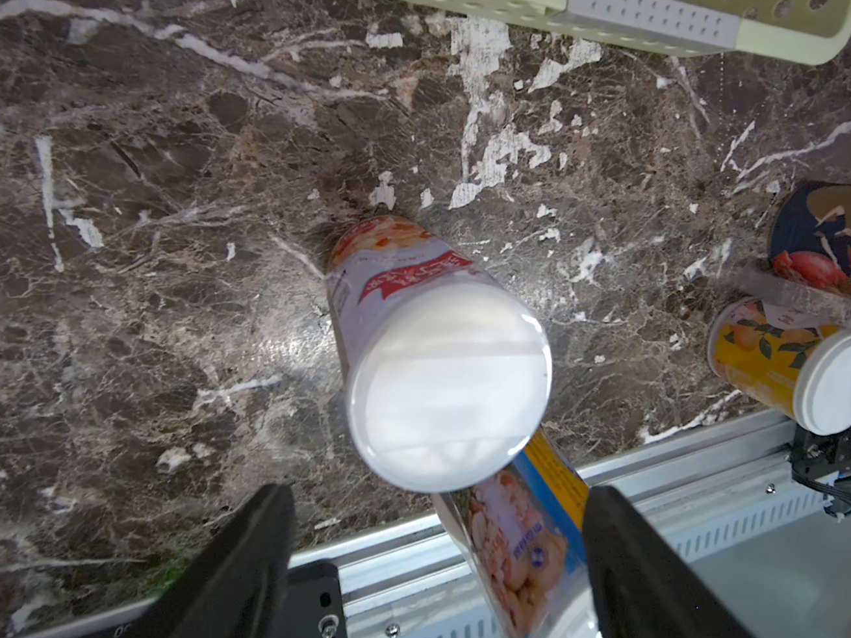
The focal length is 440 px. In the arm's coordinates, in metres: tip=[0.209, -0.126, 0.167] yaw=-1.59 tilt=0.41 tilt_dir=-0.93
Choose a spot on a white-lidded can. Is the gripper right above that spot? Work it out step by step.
White-lidded can: pixel (445, 355)
Going straight down, the gripper lands at: (399, 420)
Error right in the image ≈ 0.015 m
Error up in the image ≈ 0.017 m
Image right, in the arm's axes = (cos(yaw), sin(yaw)) = (cos(-1.59), sin(-1.59)) = (-0.019, -1.000)
Image up, in the arm's axes = (-sin(yaw), cos(yaw)) = (1.000, -0.019)
Move = error right · image right + error up · image up = 0.015 · (-0.019, -1.000) + 0.017 · (1.000, -0.019) = (0.017, -0.015) m
New position = tip + move = (0.209, -0.126) + (0.017, -0.015) = (0.226, -0.141) m
Distance to move = √(0.017² + (-0.015)²) = 0.023 m
Lined up (within 0.02 m)? 0.023 ≥ 0.02, so no
